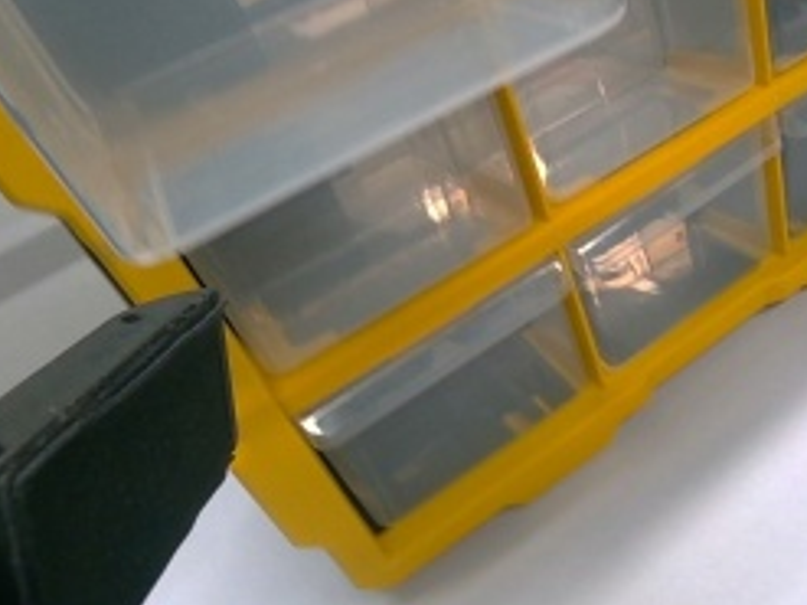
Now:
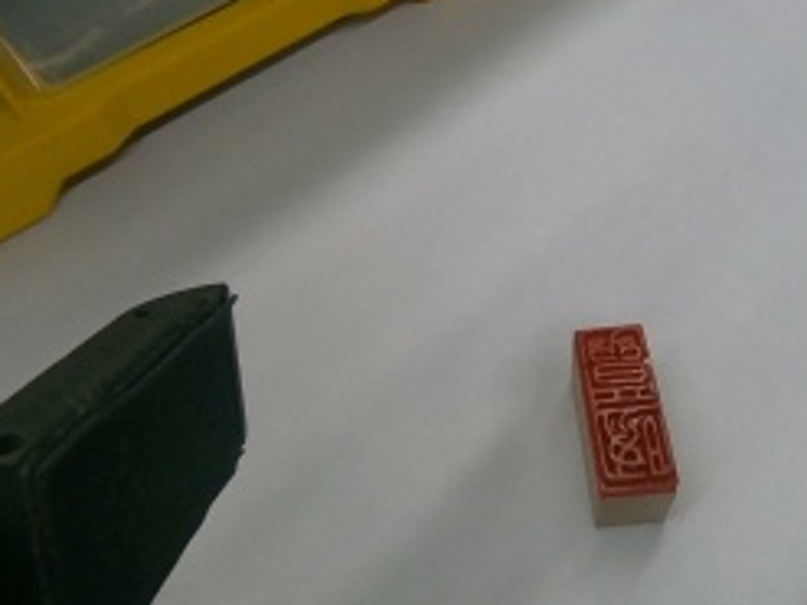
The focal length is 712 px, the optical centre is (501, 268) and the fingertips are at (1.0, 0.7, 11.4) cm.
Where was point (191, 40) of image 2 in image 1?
[685, 334]
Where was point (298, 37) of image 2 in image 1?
[739, 322]
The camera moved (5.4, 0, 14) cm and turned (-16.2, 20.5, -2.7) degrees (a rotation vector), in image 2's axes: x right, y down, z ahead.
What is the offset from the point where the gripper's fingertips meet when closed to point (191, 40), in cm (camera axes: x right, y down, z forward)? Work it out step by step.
Same point in image 1: (685, 334)
Lens distortion: small
Without the rotation = (685, 334) rotated by (16.2, -20.5, 2.7) degrees = (427, 132)
Disparity in x = 427 - 191 = 236 px
Pixels from centre = 427 - 501 = -74 px
Depth = (focal length * move right - pixels from centre * move ahead) / disparity = (712 * 5.4 - (-74) * 14) / 236 = (3844.8 - (-1036)) / 236 = 4880.8 / 236 = 20.7 cm
Right of the camera = (x - centre x) * depth / focal length = (191 - 501) * 20.7 / 712 = -9.0 cm
Down from the camera = (y - centre y) * depth / focal length = (40 - 268) * 20.7 / 712 = -6.6 cm
Offset = (right, down, depth) - fingertips = (-9.0, -6.6, 20.7) - (1.0, 0.7, 11.4) = (-10.0, -7.3, 9.3) cm
Would closing now pinch that exact spot? no
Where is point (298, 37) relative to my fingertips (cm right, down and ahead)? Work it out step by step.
Same point in image 1: (739, 322)
Lens distortion: small
Without the rotation = (739, 322) rotated by (16.2, -20.5, 2.7) degrees = (478, 124)
Disparity in x = 478 - 298 = 180 px
Pixels from centre = 478 - 501 = -23 px
Depth = (focal length * move right - pixels from centre * move ahead) / disparity = (712 * 5.4 - (-23) * 14) / 180 = (3844.8 - (-322)) / 180 = 4166.8 / 180 = 23.1 cm
Right of the camera = (x - centre x) * depth / focal length = (298 - 501) * 23.1 / 712 = -6.6 cm
Down from the camera = (y - centre y) * depth / focal length = (37 - 268) * 23.1 / 712 = -7.5 cm
Offset = (right, down, depth) - fingertips = (-6.6, -7.5, 23.1) - (1.0, 0.7, 11.4) = (-7.6, -8.2, 11.7) cm
Would closing now pinch that exact spot? no
